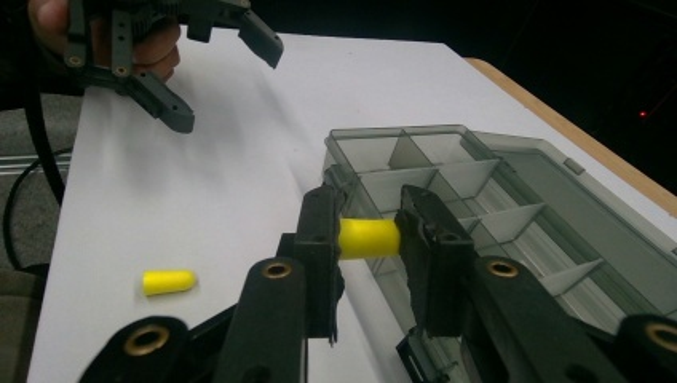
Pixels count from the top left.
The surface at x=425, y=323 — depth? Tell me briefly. I'd estimate 8.0 centimetres.
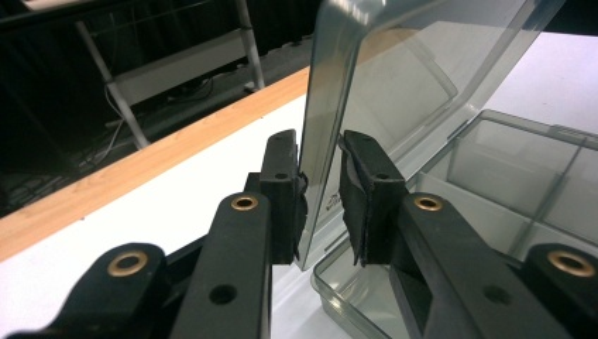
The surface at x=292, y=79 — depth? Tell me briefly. I'd estimate 47.6 centimetres.
